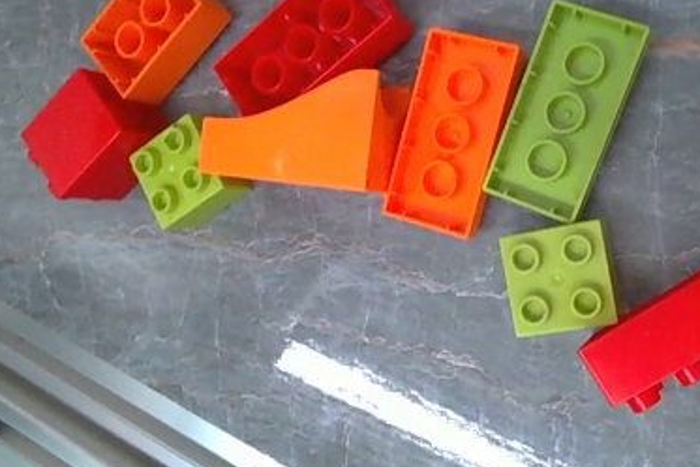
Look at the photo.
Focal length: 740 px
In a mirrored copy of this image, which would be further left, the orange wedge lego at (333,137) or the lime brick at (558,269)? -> the lime brick
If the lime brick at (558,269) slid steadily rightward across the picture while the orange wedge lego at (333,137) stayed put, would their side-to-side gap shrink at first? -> no
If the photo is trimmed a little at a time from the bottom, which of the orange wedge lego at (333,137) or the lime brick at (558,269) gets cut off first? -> the lime brick
